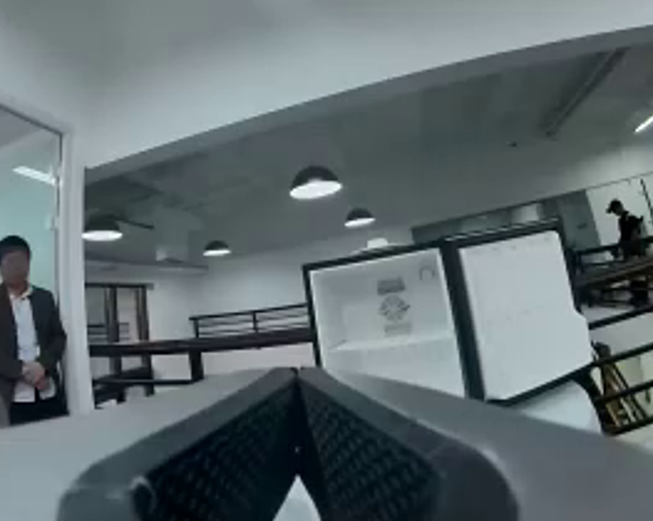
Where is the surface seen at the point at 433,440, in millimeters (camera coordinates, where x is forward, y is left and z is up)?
(72, -21, -36)

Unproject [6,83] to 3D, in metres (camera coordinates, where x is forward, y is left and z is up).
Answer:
(1.570, 1.861, 0.955)

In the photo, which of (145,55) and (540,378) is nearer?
(540,378)

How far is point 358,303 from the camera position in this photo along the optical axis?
1.217m

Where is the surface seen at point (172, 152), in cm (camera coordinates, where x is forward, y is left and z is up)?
(209.3, 93.6, 63.7)

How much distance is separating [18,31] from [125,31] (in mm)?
766

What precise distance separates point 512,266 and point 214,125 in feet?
5.441

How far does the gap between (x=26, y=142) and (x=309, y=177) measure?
2.327 meters

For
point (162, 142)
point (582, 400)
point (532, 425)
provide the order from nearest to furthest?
point (532, 425) → point (582, 400) → point (162, 142)

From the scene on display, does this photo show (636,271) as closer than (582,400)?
No

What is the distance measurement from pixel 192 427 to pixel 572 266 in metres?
1.128

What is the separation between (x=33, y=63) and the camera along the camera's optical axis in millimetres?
1739

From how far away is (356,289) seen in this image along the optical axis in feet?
4.006

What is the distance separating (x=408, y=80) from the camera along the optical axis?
171.6cm

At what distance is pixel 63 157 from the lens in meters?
1.937

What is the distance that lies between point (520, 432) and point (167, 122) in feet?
7.614

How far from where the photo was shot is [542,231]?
94.9 centimetres

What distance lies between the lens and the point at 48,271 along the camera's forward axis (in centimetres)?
184.5

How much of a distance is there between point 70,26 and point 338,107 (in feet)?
6.819

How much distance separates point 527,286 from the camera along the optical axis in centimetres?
92.0

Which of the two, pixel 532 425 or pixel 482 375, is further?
pixel 482 375

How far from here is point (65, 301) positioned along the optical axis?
6.095 feet

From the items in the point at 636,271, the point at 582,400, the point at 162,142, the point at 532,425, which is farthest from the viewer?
the point at 162,142
